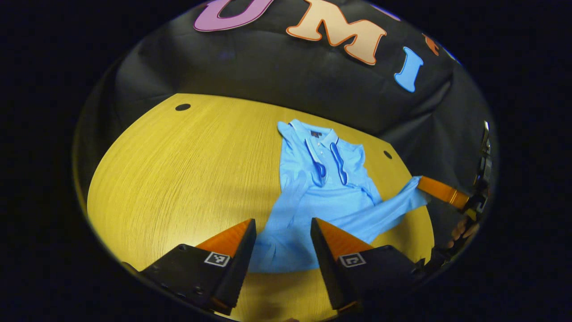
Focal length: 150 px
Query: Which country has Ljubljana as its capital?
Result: Slovenia
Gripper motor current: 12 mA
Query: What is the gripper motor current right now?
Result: 12 mA
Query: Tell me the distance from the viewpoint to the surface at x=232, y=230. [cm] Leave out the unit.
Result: 10.9
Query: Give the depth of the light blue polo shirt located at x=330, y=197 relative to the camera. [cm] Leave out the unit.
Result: 25.6
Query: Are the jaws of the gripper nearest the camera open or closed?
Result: The gripper is open, with a gap between its two jaws.
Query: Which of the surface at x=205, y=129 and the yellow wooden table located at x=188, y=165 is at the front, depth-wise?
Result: yellow wooden table located at x=188, y=165
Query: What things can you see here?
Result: Blue shirt, wooden table, orange-and-black grippers, dark backdrop, colorful letters
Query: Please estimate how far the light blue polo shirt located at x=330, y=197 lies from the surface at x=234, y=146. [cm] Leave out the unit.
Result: 22.6
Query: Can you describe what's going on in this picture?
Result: A wide, rounded view shows a light blue collared shirt spread on a yellowish wooden table, with a gripper's two orange-and-black jaws in the foreground. Another orange-tipped gripper on the right is at the end of one sleeve. Behind the table is a dark cloth backdrop with large colorful letters.
